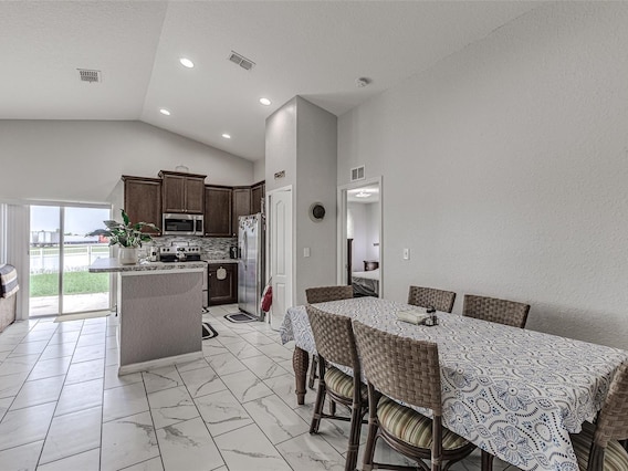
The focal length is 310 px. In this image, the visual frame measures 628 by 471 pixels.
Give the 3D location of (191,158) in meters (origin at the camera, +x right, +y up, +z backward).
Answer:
(-2.58, 1.62, -6.60)

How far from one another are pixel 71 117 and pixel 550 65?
6.77m

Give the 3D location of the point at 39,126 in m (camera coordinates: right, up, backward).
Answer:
(-4.64, 1.84, -5.32)

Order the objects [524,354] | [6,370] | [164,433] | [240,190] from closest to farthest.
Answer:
[524,354] < [164,433] < [6,370] < [240,190]

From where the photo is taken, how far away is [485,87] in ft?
9.35

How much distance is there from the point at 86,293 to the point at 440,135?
21.6 feet

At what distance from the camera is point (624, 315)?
2.06m

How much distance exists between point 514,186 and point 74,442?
3831 millimetres

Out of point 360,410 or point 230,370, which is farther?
point 230,370

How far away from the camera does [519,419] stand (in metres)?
1.17

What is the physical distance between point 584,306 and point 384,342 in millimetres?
1813

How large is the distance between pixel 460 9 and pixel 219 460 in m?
3.79

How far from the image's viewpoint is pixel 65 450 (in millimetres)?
2032

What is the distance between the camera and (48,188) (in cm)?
535

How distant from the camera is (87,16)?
298 centimetres

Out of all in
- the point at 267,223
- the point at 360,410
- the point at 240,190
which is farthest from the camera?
the point at 240,190

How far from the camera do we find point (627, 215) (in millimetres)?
2047

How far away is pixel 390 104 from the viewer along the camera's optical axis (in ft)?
12.5

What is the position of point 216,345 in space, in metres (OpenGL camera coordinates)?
(-1.25, -1.42, -4.01)

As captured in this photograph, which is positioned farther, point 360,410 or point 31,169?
point 31,169

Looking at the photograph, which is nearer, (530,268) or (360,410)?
(360,410)

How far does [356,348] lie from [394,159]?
2.63m

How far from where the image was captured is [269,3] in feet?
9.02
